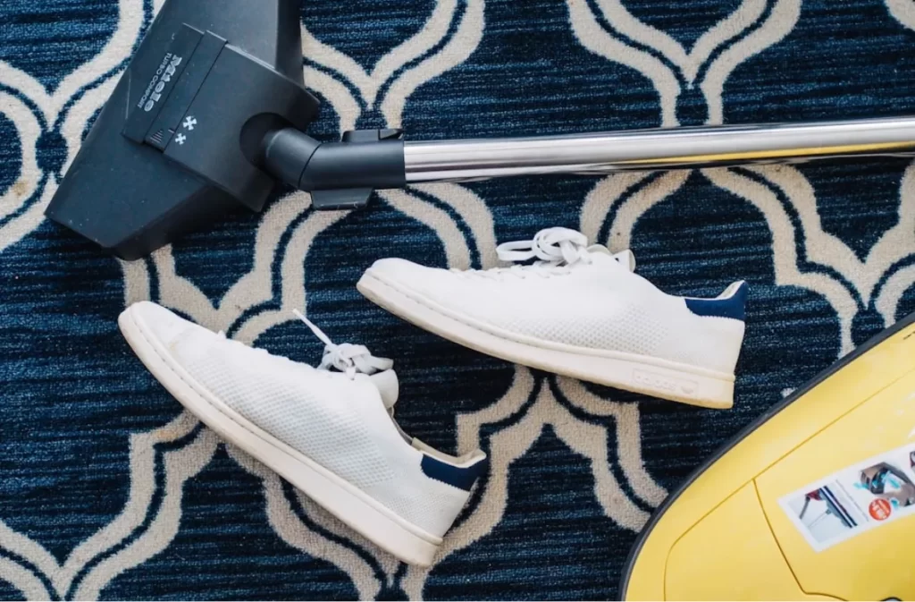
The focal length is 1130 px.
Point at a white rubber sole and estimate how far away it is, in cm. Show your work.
Position in the image: (557, 353)
Edges: (358, 291), (732, 401)
Apparent size = sqrt((732 - 358)**2 + (401 - 291)**2) = 390 px
Actual size ~ 28.7 cm
Depth = focal length * actual size / apparent size = 1130 * 28.7 / 390 = 83.2 cm
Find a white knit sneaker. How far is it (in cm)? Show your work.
Position in the image: (575, 316)
Edges: (364, 275), (739, 351)
Apparent size = sqrt((739 - 364)**2 + (351 - 275)**2) = 383 px
Actual size ~ 28.4 cm
Depth = focal length * actual size / apparent size = 1130 * 28.4 / 383 = 83.8 cm
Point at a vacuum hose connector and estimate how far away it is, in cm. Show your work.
Position in the image: (337, 164)
Edges: (264, 160), (403, 167)
Apparent size = sqrt((403 - 264)**2 + (167 - 160)**2) = 139 px
Actual size ~ 10.3 cm
Depth = focal length * actual size / apparent size = 1130 * 10.3 / 139 = 83.7 cm
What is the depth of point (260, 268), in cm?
89.4
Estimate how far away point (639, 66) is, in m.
0.897
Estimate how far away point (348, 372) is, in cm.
85.9
